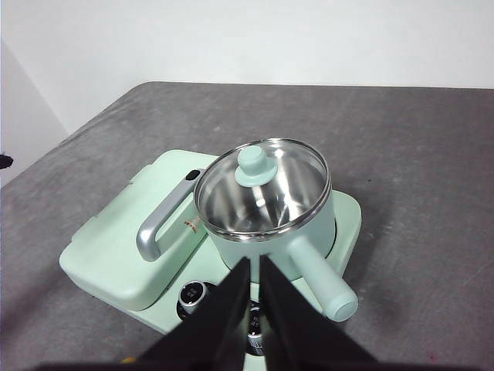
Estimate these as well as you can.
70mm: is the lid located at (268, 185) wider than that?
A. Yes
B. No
A
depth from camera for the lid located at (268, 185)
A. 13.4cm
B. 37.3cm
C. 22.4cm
B
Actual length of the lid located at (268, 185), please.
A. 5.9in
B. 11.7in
A
